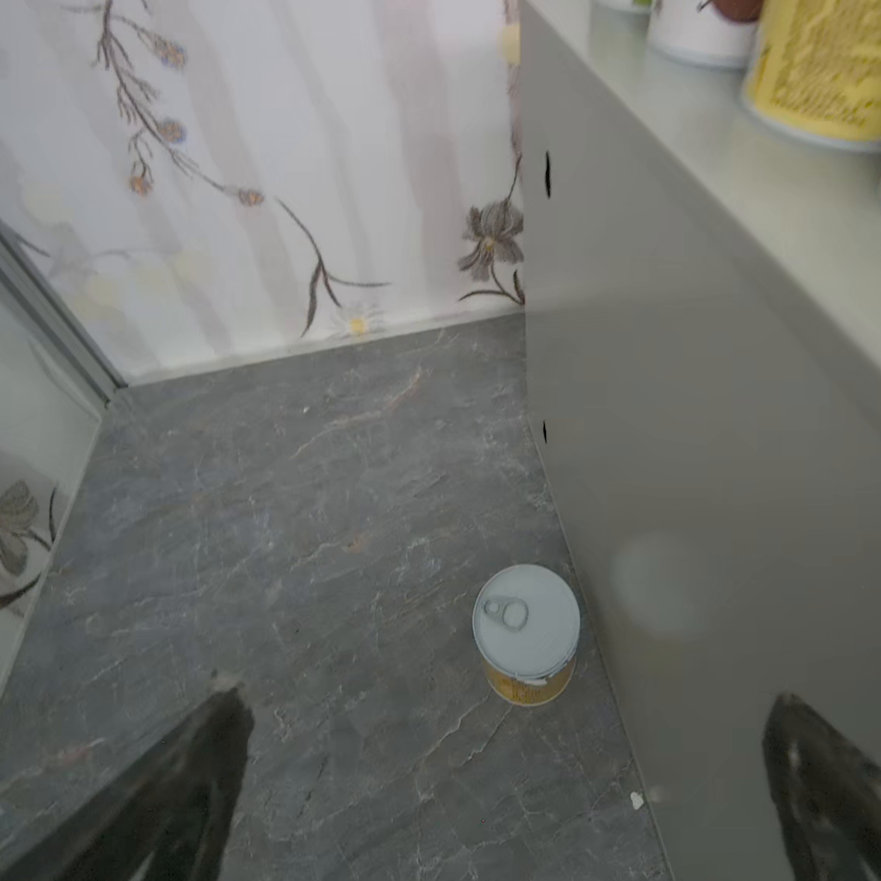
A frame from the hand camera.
The along-axis distance from the fingertips to the yellow can seen at 858,22 works out to 11 cm.
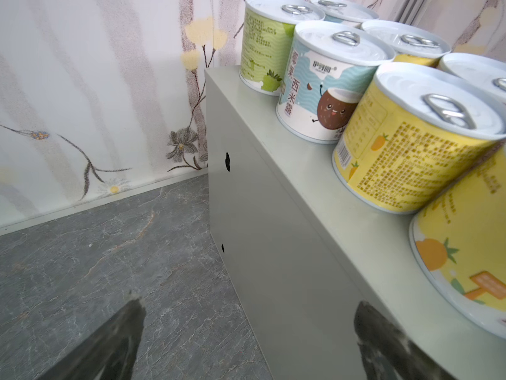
The along-axis distance from the fingertips to the yellow can seen at 425,122 works out to 4 cm.
